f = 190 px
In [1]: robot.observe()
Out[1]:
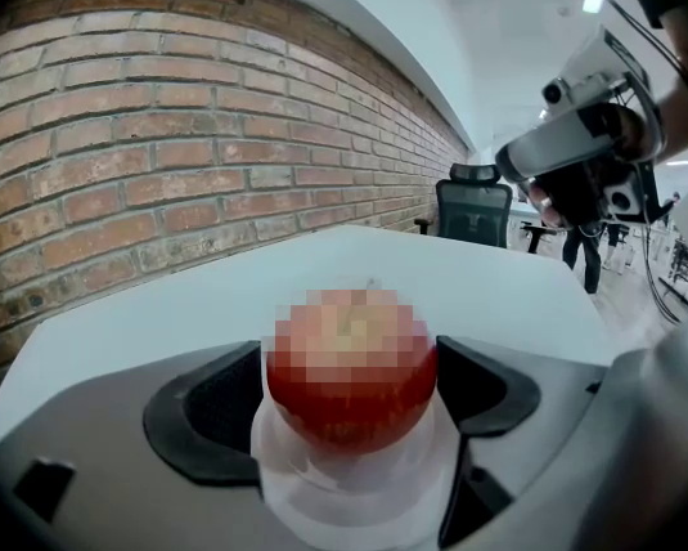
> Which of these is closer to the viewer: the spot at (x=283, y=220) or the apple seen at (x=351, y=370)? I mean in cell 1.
Looks like the apple seen at (x=351, y=370).
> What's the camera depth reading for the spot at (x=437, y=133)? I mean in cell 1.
110.2 centimetres.
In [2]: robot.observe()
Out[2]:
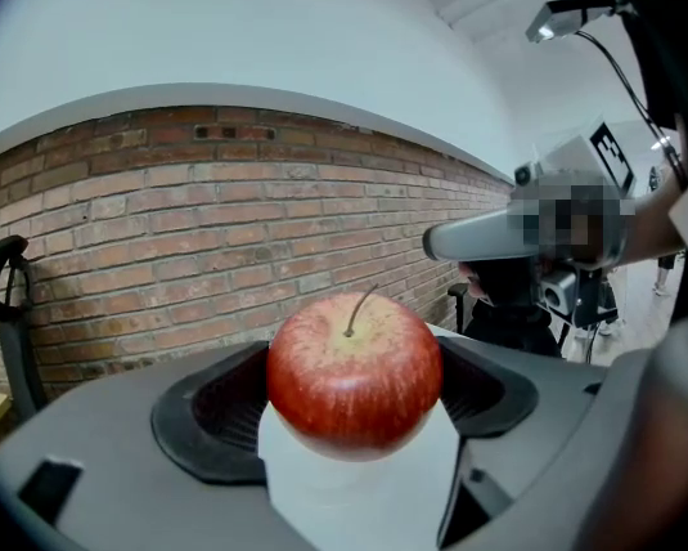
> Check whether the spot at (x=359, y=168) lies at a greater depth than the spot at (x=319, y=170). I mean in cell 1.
Yes.
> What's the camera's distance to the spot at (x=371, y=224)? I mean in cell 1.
Roughly 73.6 centimetres.
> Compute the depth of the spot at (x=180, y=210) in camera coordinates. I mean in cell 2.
Around 38.2 centimetres.
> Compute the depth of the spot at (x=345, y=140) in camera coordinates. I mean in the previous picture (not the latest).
It's 52.1 centimetres away.
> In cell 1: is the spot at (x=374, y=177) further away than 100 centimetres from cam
No.
